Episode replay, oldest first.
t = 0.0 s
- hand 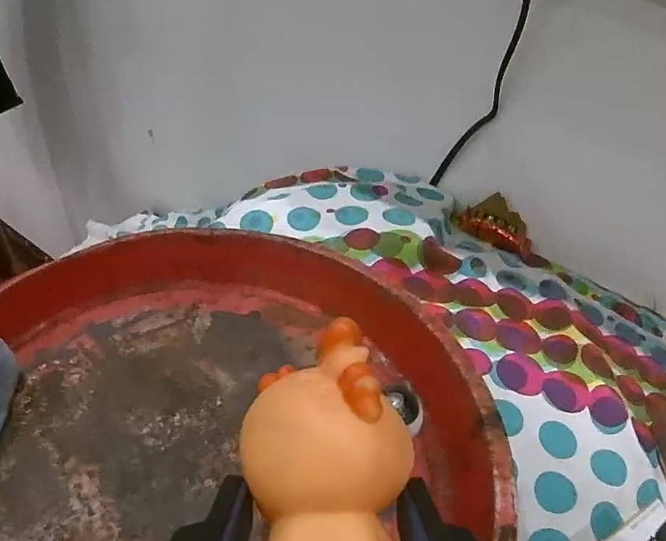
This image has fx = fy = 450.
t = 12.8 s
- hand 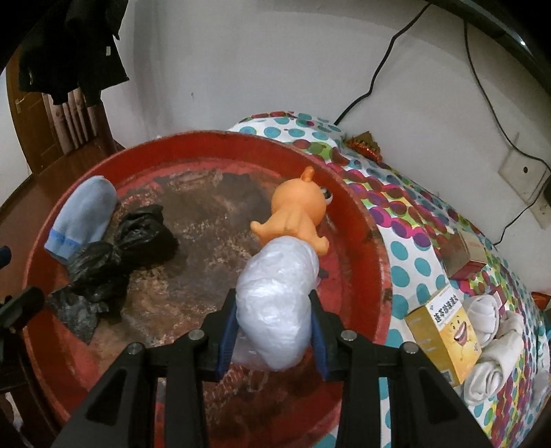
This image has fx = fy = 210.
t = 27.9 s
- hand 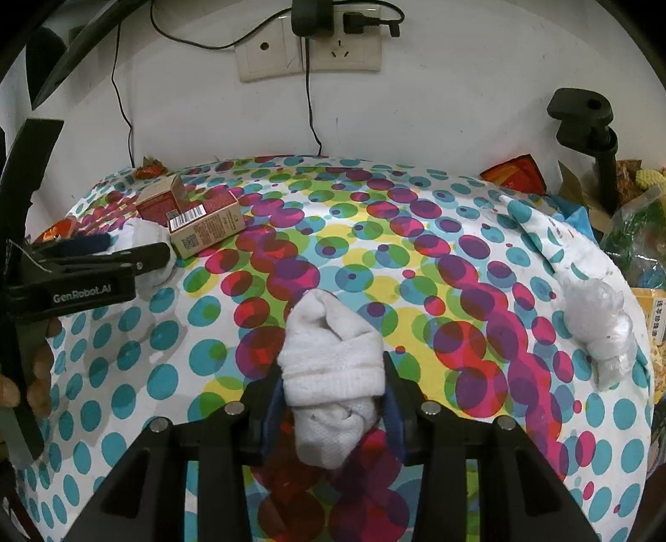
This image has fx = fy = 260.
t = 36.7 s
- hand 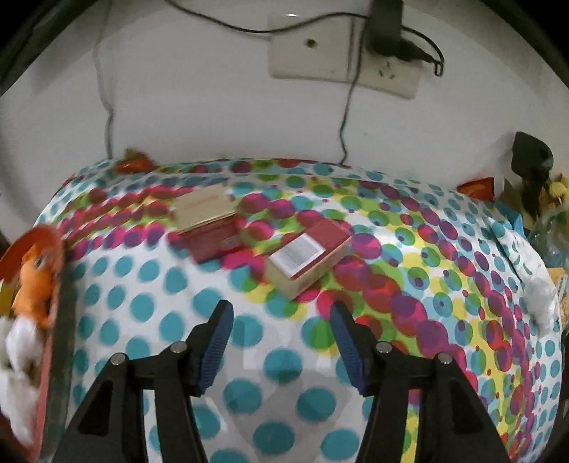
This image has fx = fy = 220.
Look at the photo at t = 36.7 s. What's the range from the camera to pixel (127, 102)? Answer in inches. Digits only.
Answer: 8.1
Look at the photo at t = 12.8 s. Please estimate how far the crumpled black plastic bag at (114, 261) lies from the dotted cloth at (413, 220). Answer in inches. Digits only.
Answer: 12.4
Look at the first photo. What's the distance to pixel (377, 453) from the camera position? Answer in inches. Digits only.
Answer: 3.6
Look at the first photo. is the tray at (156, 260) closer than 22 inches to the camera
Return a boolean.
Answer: true
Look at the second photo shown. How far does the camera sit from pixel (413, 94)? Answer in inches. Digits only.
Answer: 8.3
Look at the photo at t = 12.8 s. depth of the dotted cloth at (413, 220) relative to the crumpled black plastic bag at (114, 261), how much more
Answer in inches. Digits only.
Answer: 3.6
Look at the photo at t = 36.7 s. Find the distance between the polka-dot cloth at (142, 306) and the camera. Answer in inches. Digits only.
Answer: 5.7
